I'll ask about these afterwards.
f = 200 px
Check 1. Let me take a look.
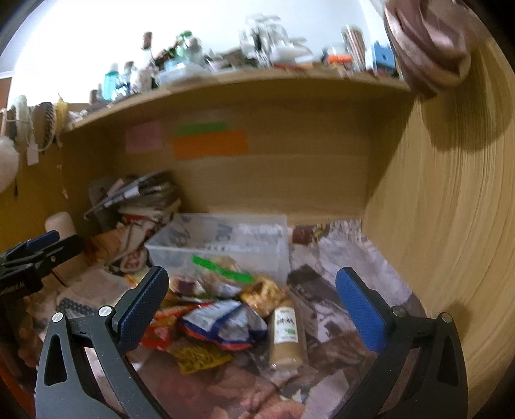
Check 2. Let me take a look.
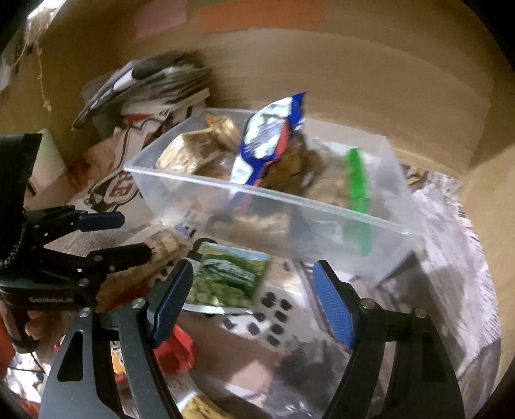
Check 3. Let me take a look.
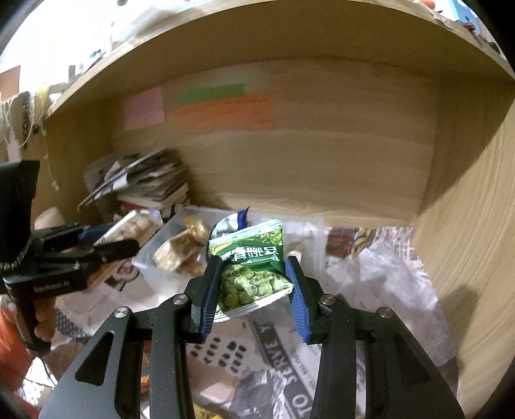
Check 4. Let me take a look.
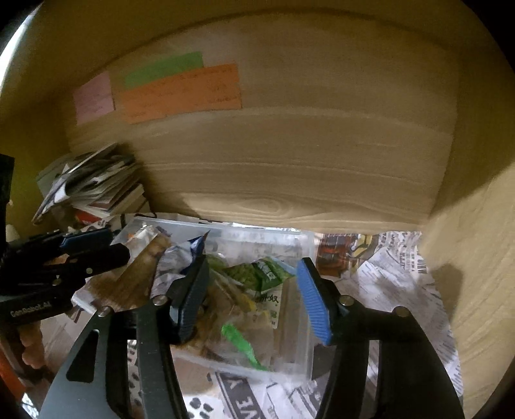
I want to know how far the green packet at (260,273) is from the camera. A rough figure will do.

20 cm

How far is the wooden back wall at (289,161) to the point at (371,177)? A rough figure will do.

12 cm

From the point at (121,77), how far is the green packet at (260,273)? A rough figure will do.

36 cm

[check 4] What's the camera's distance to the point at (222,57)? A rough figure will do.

19 cm

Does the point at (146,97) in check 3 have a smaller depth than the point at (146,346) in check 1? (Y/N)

N

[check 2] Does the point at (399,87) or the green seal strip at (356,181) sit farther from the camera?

the point at (399,87)

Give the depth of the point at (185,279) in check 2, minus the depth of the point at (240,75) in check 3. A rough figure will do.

-19 cm

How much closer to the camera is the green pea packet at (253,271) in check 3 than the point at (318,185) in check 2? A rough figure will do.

3 cm

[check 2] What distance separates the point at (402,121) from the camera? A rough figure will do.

22 cm

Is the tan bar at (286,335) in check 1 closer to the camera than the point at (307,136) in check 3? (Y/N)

Y

